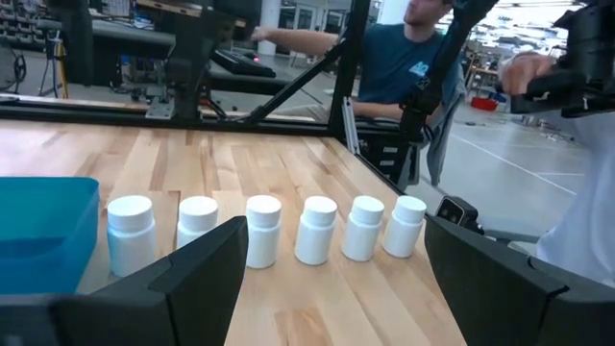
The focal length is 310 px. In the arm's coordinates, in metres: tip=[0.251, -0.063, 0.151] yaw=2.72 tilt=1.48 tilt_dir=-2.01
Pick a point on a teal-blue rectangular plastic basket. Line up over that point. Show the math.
Teal-blue rectangular plastic basket: pixel (43, 231)
Where the gripper would land: below the image
Error right in the image ≈ -0.265 m
Error up in the image ≈ 0.175 m
Image right, in the arm's axes = (cos(yaw), sin(yaw)) = (cos(2.72), sin(2.72)) = (-0.912, 0.409)
Image up, in the arm's axes = (-sin(yaw), cos(yaw)) = (-0.409, -0.912)
Move = error right × image right + error up × image up = -0.265 × (-0.912, 0.409) + 0.175 × (-0.409, -0.912) = (0.170, -0.268) m
Target = tip + move = (0.251, -0.063) + (0.170, -0.268) = (0.421, -0.331) m
Distance to move = √(0.170² + (-0.268)²) = 0.317 m
Lined up before the move (within 0.02 m)? 0.317 ≥ 0.02, so no
